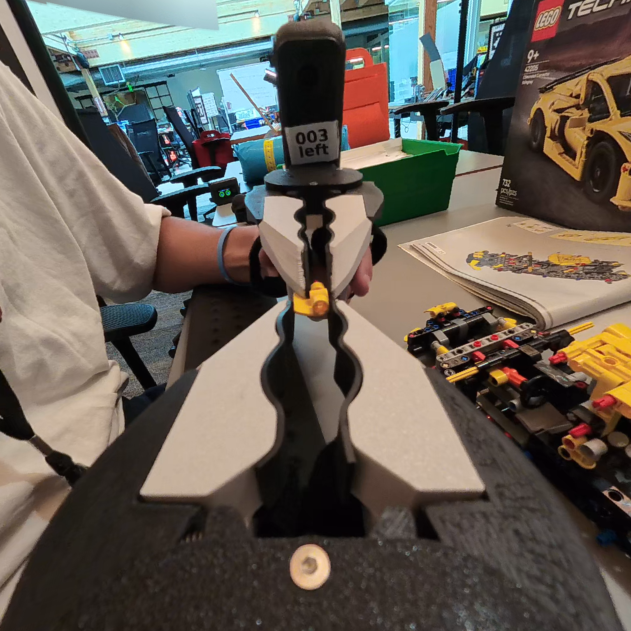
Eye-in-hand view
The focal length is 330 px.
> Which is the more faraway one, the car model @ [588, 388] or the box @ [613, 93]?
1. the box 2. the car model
1.
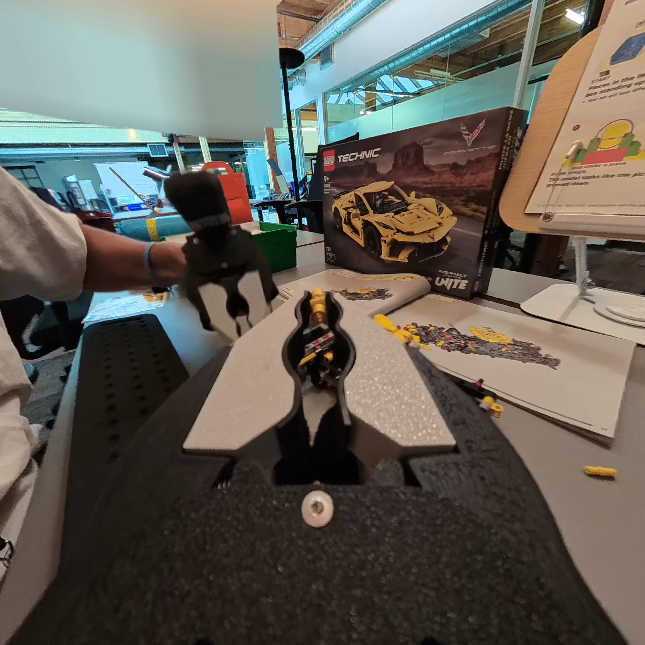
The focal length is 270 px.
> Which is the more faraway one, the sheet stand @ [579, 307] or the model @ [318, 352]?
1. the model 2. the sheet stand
2.
